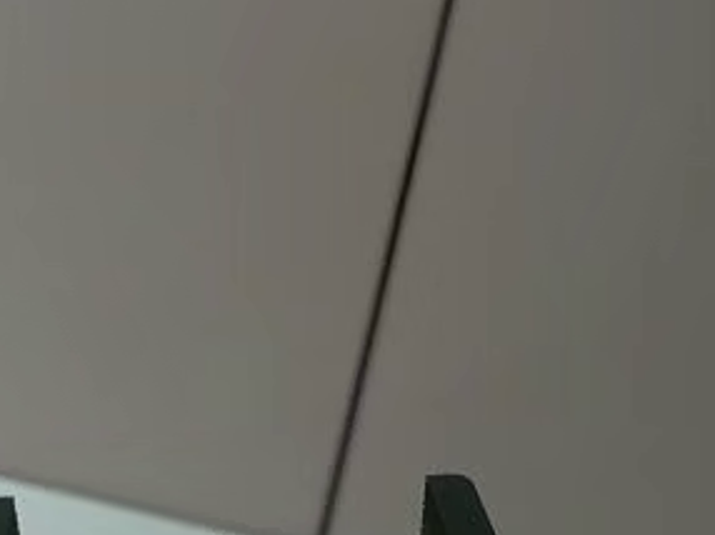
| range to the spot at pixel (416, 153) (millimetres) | 391 |
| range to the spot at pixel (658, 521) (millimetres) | 445 |
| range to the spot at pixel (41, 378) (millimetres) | 432 |
